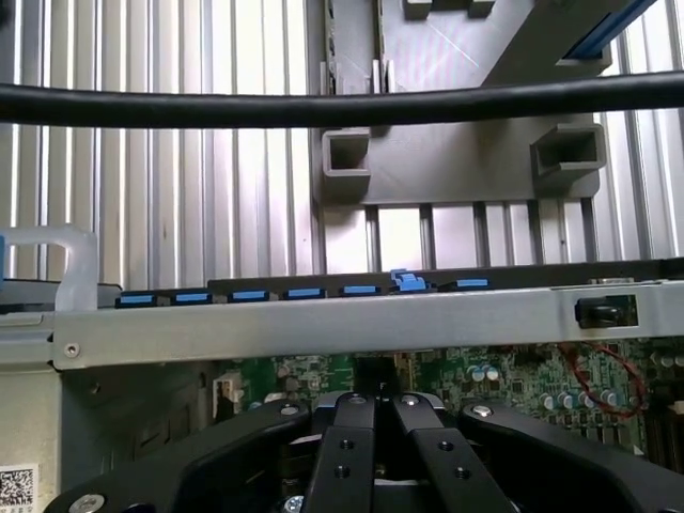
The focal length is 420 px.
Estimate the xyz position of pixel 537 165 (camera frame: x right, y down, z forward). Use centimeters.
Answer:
(13.8, -6.8, 29.5)

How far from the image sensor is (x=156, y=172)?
309 mm

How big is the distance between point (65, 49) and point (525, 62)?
1.079ft

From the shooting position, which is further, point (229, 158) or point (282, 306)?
point (229, 158)

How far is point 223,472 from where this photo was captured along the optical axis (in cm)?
8.8

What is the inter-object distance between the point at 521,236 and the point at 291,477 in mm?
260

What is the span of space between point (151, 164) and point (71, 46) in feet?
0.372

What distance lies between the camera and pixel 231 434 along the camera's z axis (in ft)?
0.312

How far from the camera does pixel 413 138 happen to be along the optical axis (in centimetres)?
30.5

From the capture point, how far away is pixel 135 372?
0.177 m

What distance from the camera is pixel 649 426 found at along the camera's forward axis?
10.68 inches

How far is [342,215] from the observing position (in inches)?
12.06

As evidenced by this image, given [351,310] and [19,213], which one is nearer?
[351,310]

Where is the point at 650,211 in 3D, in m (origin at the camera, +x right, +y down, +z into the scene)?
(0.230, -0.037, 0.309)

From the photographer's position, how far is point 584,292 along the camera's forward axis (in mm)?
131

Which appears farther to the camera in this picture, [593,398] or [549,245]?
[549,245]

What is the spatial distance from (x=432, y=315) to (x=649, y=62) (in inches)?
13.07

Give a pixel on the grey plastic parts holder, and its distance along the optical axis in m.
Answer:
[449,160], 0.305 m
